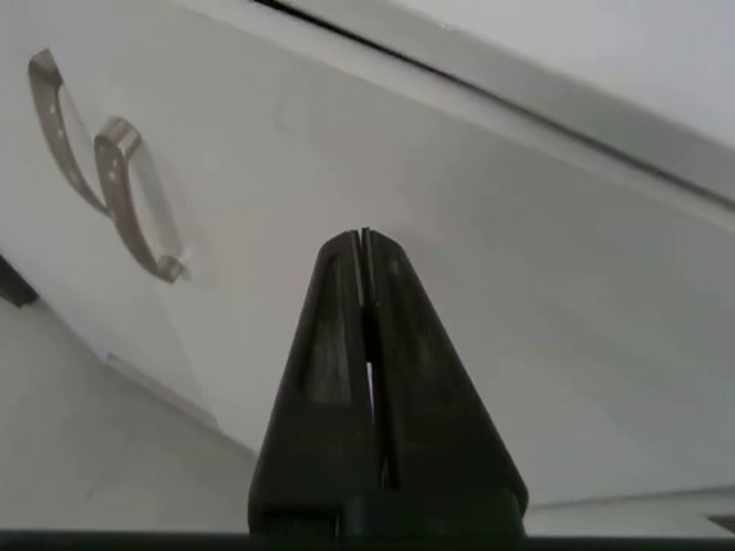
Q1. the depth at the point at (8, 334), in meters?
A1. 0.907 m.

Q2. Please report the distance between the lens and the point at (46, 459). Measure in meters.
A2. 0.825 m.

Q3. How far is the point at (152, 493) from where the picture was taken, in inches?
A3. 32.7 in.

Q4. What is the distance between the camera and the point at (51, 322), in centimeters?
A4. 93.2 cm.

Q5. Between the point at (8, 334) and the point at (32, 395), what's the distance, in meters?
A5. 0.141 m.

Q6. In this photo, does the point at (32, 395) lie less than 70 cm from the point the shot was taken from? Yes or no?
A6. No.

